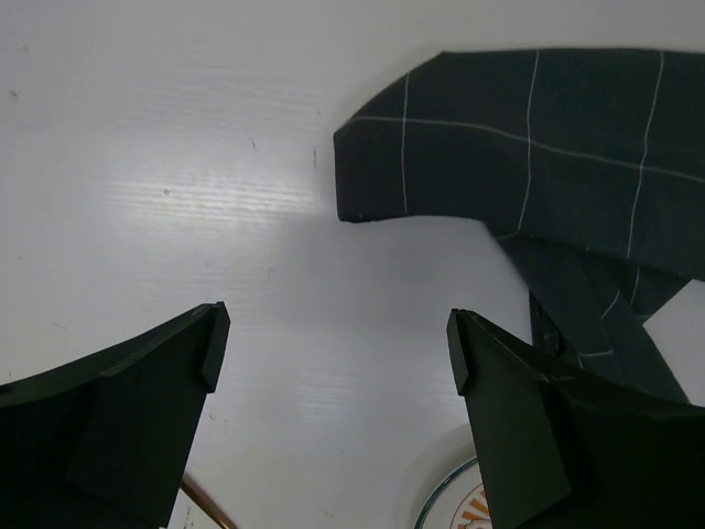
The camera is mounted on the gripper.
depth from camera for the spot at pixel (69, 58)
Answer in mm.

295 mm

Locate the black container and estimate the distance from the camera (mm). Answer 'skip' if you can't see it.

skip

Find the real distance, not the image one, between the spot at pixel (120, 305) and the spot at pixel (635, 354). Answer in mm.

396 mm

Point to the dark grey checked cloth, then give the depth in mm. Answer 'skip' if you can't see it.

(529, 143), 295 mm

